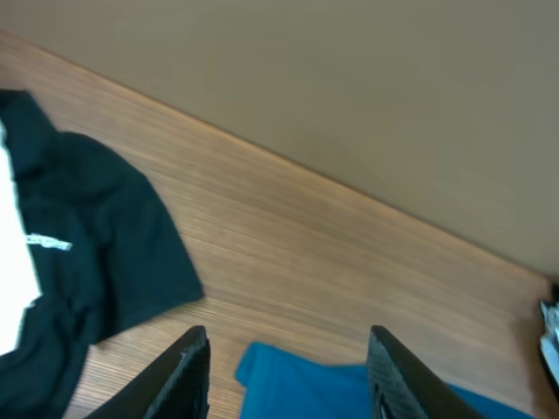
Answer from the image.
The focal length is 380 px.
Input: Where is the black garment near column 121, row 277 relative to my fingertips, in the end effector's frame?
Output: left: 19.0 cm, down: 18.0 cm, forward: 27.2 cm
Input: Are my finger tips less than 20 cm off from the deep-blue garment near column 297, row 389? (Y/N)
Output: N
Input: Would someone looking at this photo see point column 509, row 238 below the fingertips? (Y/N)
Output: N
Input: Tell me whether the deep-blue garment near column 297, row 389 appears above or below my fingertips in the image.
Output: below
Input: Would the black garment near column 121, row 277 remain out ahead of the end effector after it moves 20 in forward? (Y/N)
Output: N
